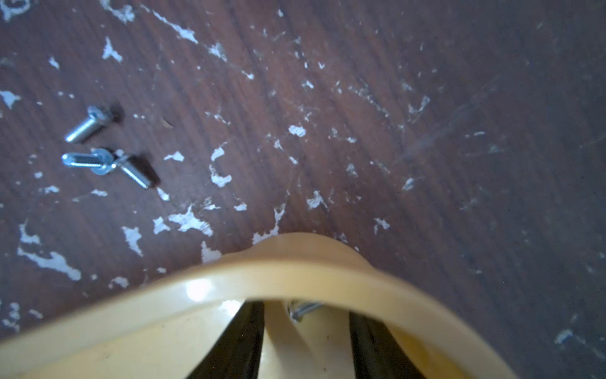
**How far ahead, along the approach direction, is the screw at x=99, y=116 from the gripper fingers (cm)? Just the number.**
3.6

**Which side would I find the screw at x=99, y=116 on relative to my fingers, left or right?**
left

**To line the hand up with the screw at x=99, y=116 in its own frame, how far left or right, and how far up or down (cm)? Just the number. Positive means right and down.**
[-9.3, -7.1]

